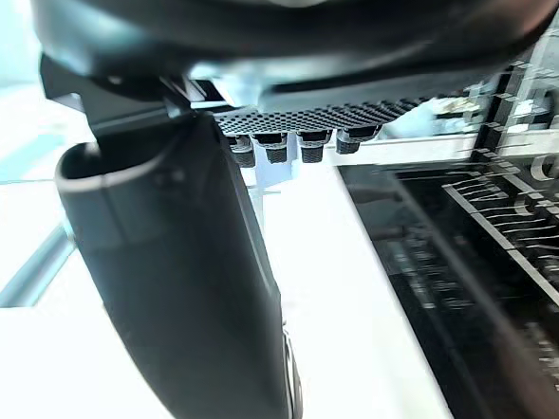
(1) checking depth order, pixel x=211, y=4 or pixel x=402, y=275 nearer the camera? Reply in plain English.
Solution: Comparing pixel x=211, y=4 with pixel x=402, y=275, the nearer to the camera is pixel x=211, y=4.
(2) Along the viewing direction, how far away is pixel x=405, y=342? Use inches. Round it. Reply in plain English.
Solution: Pixel x=405, y=342 is at a depth of 10 inches.
(3) How far is pixel x=502, y=145 from me, looking through this camera? Use inches. Round it. Reply in plain English.
Solution: Pixel x=502, y=145 appears at a camera distance of 21 inches.
(4) distance pixel x=265, y=126 and pixel x=163, y=43
Use inches. Round it. Reply in plain English.
Solution: Between pixel x=265, y=126 and pixel x=163, y=43, the distance is 2 inches.
(5) Tell me how far into the scene pixel x=265, y=126 sits, measured from the camera. Use inches. Round it. Reply in plain English.
Solution: The camera is separated from pixel x=265, y=126 by 3 inches.
